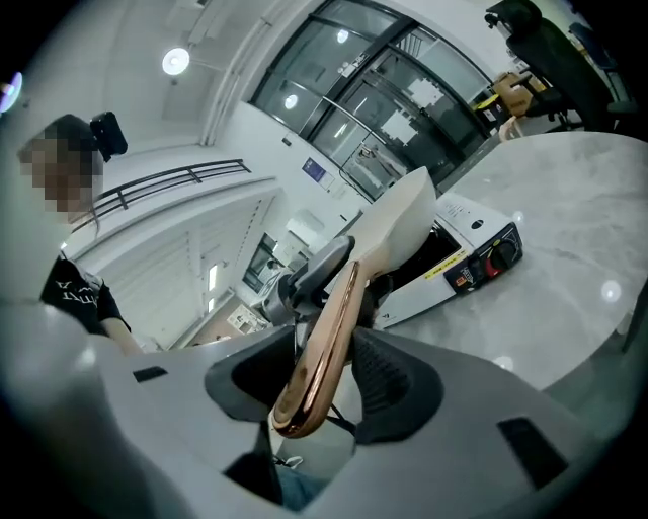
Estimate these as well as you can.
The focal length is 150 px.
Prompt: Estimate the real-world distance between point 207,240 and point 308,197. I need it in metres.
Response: 2.15 m

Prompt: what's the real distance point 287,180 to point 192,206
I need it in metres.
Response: 1.84 m

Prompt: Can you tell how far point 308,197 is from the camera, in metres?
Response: 2.92 m

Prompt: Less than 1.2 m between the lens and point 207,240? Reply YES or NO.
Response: NO

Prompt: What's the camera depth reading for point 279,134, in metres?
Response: 2.45 m

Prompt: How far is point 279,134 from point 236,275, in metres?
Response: 4.96 m

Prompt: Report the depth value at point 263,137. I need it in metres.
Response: 2.56 m

